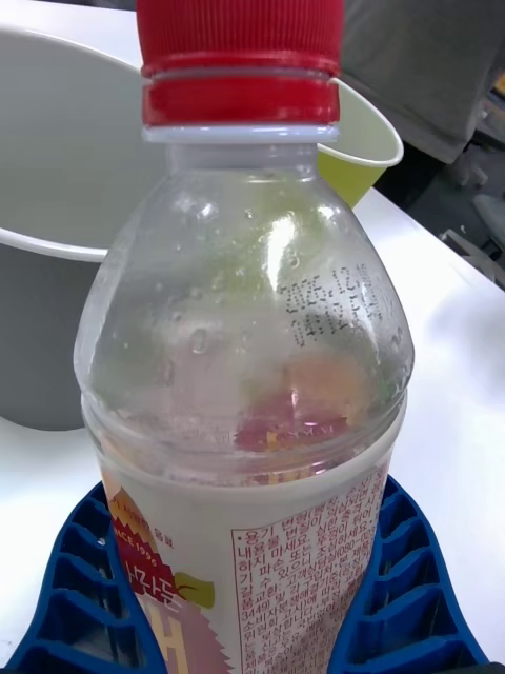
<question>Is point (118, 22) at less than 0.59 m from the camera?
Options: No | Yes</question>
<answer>No</answer>
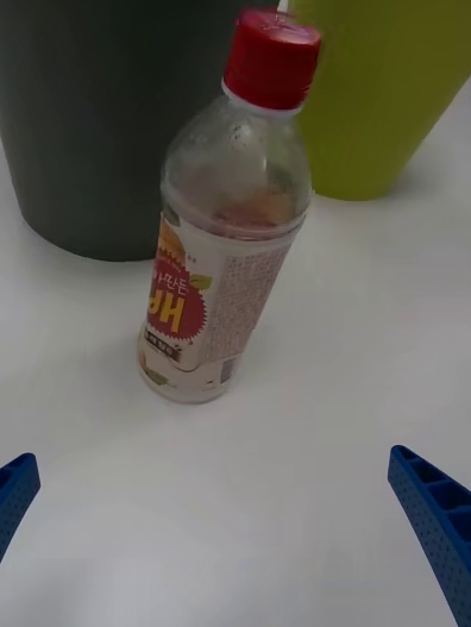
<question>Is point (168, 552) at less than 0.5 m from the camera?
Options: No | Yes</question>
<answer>Yes</answer>
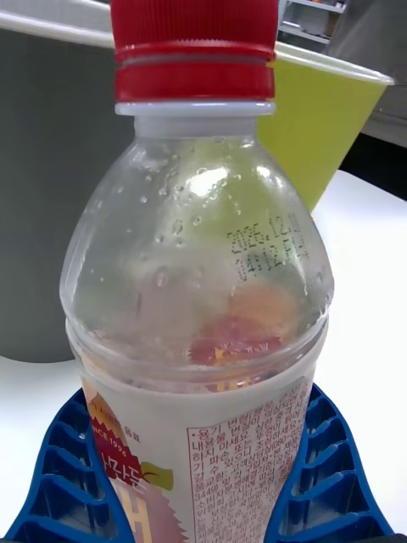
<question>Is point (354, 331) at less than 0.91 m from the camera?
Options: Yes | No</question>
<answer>Yes</answer>
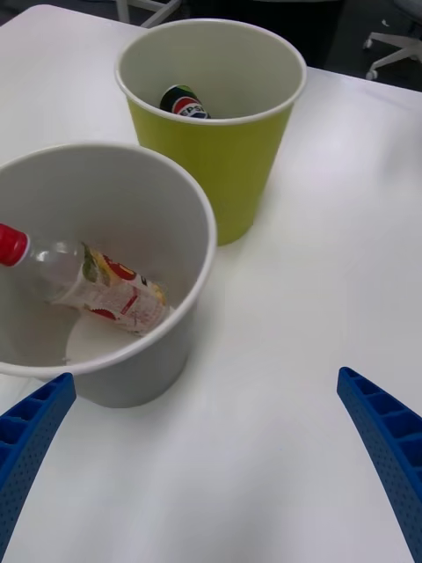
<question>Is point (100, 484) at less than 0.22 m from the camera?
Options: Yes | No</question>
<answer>No</answer>
